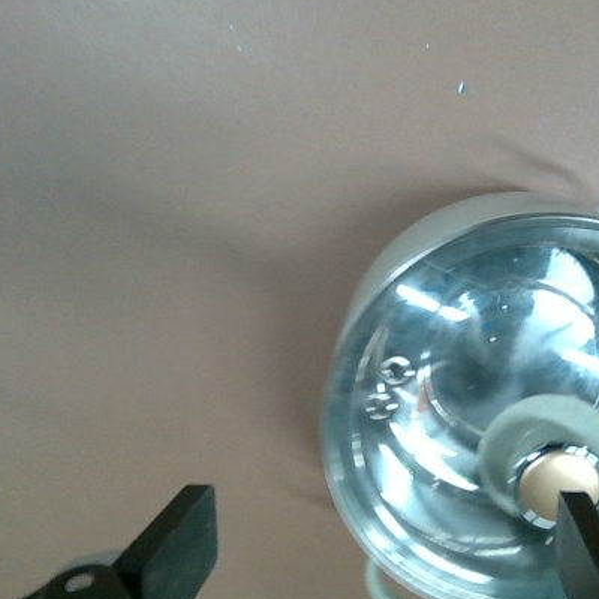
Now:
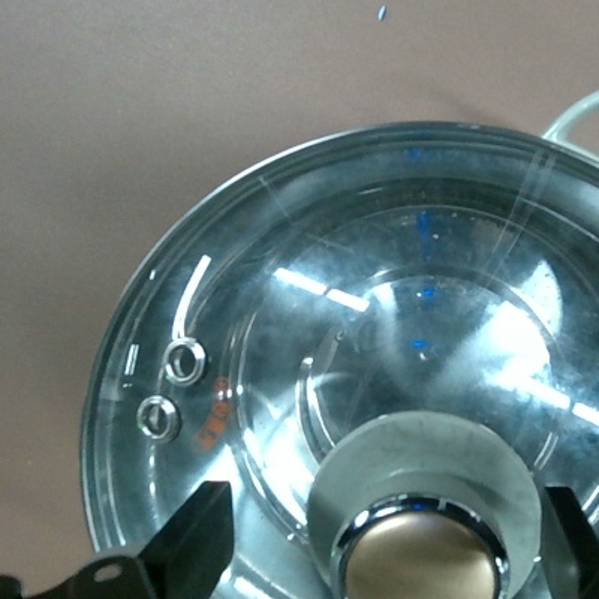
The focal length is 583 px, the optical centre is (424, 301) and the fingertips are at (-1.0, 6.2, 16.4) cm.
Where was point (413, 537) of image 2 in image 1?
[554, 467]
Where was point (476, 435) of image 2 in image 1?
[580, 406]
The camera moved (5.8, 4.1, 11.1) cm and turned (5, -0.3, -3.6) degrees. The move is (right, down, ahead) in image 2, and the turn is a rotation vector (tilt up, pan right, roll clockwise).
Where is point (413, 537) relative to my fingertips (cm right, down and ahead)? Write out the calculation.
Match in image 1: (554, 467)
Lens distortion: small
With the camera's turn undone = (554, 467) rotated by (-5, 0.3, 3.6) degrees = (549, 532)
Shift in x = 549 - 413 = 136 px
Pixels from centre = 549 - 424 = 125 px
Depth = (focal length × move right - pixels from centre × move ahead) / shift = (583 × 5.8 - 125 × 11.1) / 136 = (3381.4 - 1387.5) / 136 = 1993.9 / 136 = 14.7 cm
Right of the camera = (x - centre x) × depth / focal length = (413 - 424) × 14.7 / 583 = -0.3 cm
Down from the camera = (y - centre y) × depth / focal length = (537 - 301) × 14.7 / 583 = 6.0 cm
From the fingertips = (right, down, depth) - fingertips = (-0.3, 6.0, 14.7) - (-1.0, 6.2, 16.4) = (0.7, -0.2, -1.7) cm
Between the fingers? yes
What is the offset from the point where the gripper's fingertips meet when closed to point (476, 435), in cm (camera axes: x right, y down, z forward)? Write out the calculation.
Match in image 1: (580, 406)
Lens distortion: small
With the camera's turn undone = (580, 406) rotated by (-5, 0.3, 3.6) degrees = (578, 470)
Shift in x = 578 - 476 = 102 px
Pixels from centre = 578 - 424 = 154 px
Depth = (focal length × move right - pixels from centre × move ahead) / shift = (583 × 5.8 - 154 × 11.1) / 102 = (3381.4 - 1709.4) / 102 = 1672 / 102 = 16.4 cm
Right of the camera = (x - centre x) × depth / focal length = (476 - 424) × 16.4 / 583 = 1.5 cm
Down from the camera = (y - centre y) × depth / focal length = (435 - 301) × 16.4 / 583 = 3.8 cm
From the fingertips = (right, down, depth) - fingertips = (1.5, 3.8, 16.4) - (-1.0, 6.2, 16.4) = (2.5, -2.4, 0.0) cm
Between the fingers? no
